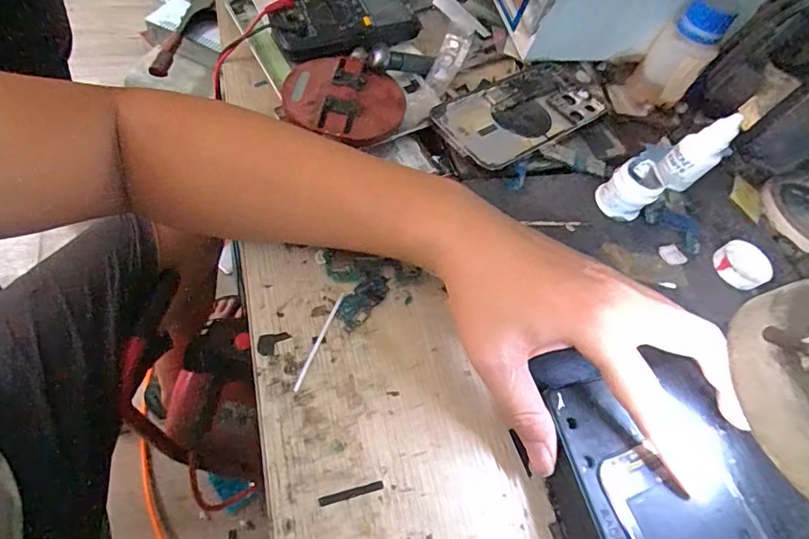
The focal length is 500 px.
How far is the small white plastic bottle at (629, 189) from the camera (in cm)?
37.3
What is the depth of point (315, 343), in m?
0.320
